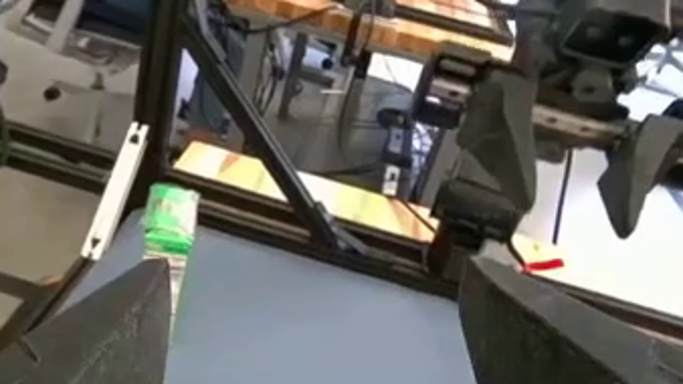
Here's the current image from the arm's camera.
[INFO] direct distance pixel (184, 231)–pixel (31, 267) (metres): 1.48
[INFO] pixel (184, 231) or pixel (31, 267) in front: pixel (184, 231)
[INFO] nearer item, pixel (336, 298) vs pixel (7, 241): pixel (336, 298)
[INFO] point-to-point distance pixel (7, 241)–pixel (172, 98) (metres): 1.44
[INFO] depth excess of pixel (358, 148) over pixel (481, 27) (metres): 0.81
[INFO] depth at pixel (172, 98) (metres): 0.70
